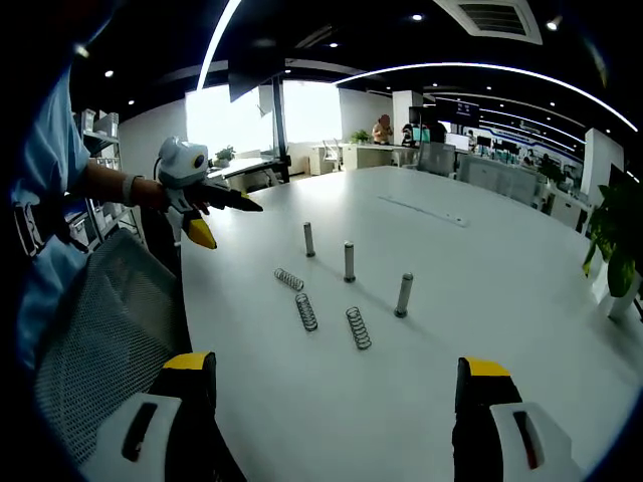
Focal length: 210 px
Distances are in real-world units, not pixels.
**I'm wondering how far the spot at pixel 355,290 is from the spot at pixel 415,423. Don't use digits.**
Nineteen centimetres

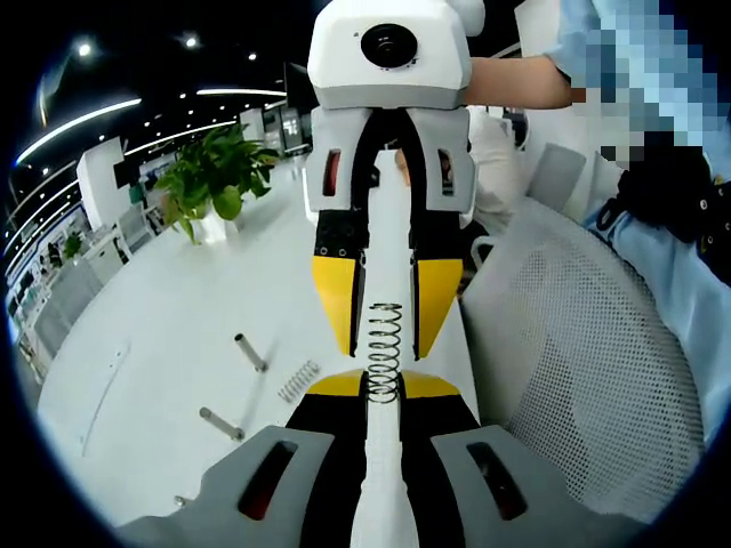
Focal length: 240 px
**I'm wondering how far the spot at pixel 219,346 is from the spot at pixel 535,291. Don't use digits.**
Thirty-nine centimetres

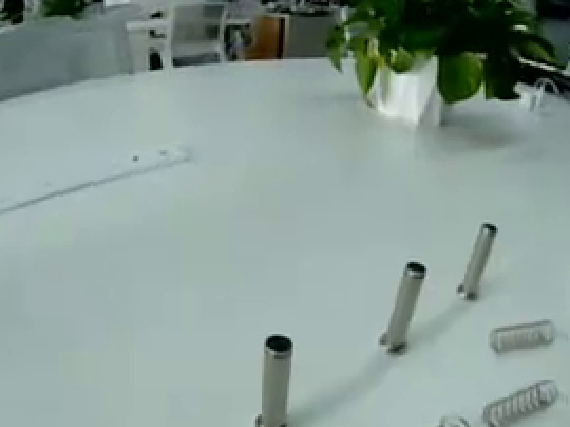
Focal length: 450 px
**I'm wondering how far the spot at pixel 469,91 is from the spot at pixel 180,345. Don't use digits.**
Fifty-seven centimetres

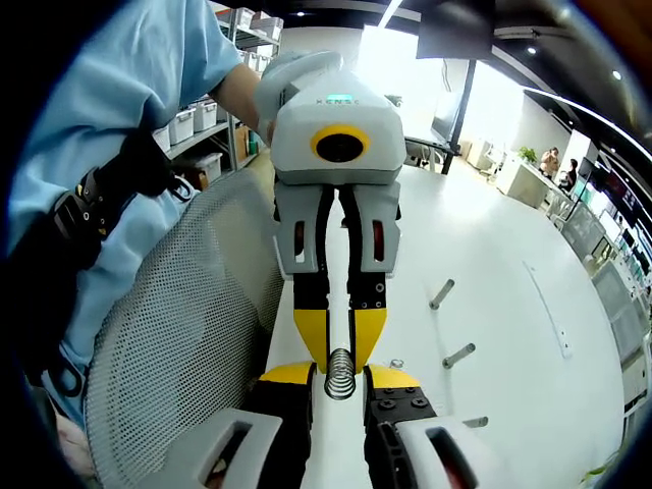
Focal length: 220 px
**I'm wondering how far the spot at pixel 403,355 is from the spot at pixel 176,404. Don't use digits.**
Twenty-seven centimetres

